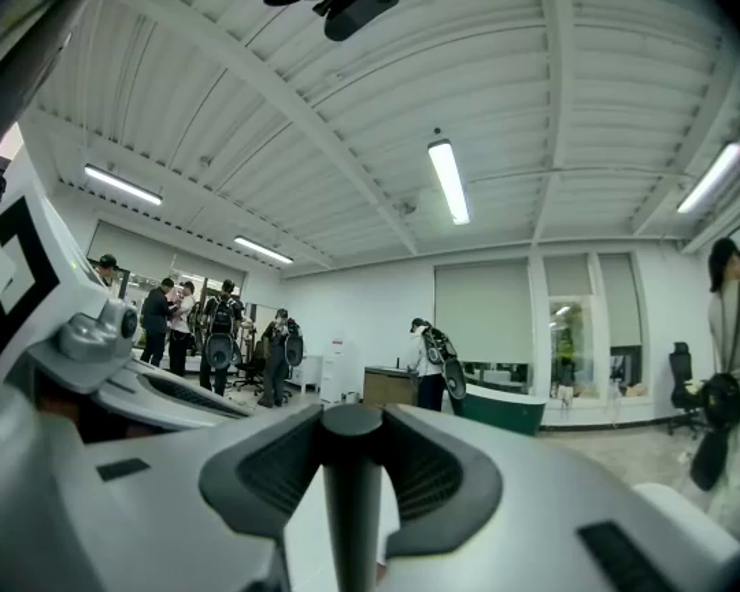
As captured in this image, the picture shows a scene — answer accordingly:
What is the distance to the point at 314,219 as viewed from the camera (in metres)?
3.02

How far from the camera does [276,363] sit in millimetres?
2797

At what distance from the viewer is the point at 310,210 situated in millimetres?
2773

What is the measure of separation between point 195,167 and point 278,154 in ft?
3.69

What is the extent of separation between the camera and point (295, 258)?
4.48 meters

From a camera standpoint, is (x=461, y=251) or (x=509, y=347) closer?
(x=509, y=347)

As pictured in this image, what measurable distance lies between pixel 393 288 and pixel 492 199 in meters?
2.13

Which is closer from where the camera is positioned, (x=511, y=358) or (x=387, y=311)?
(x=511, y=358)

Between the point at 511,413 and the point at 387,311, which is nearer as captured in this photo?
the point at 511,413

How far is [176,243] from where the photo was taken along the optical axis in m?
3.12

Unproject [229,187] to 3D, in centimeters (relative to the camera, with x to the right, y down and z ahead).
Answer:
(-178.1, -143.0, 218.3)

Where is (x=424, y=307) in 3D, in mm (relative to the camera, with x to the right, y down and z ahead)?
(908, 192, 3444)

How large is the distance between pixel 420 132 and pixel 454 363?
7.686 ft

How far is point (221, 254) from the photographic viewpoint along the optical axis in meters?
3.92

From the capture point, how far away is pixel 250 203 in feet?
8.39

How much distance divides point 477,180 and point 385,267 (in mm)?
2341

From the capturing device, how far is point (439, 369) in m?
2.26

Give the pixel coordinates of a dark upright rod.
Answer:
(354, 510)
